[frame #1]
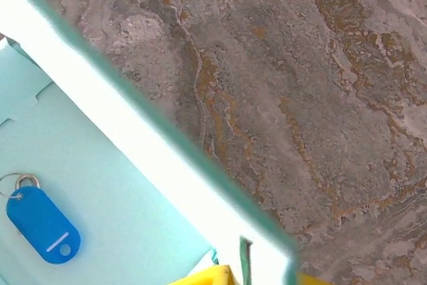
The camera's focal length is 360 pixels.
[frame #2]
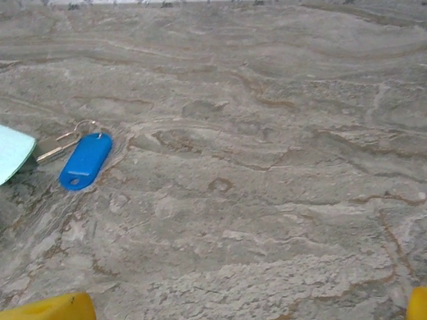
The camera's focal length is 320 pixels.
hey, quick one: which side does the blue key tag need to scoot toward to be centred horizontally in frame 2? right
